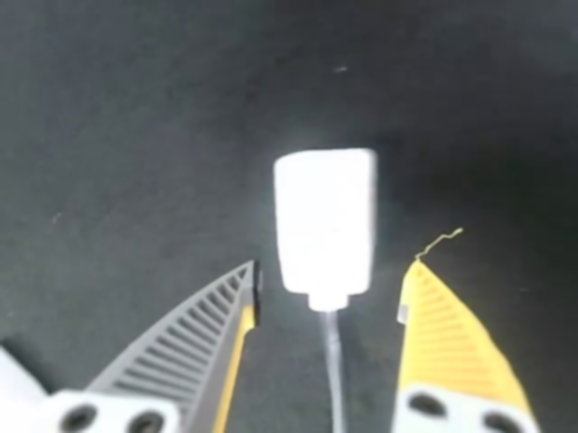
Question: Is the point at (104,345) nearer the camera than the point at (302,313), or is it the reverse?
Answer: The point at (302,313)

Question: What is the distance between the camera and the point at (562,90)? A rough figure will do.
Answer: Around 14 cm

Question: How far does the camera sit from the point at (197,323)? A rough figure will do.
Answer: Around 10 cm

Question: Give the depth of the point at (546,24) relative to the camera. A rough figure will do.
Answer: Around 14 cm

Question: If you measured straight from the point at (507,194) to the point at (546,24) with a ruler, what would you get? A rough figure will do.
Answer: Around 6 cm

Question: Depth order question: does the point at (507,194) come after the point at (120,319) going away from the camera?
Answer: No

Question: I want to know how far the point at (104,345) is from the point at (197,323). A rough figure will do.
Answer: Around 18 cm

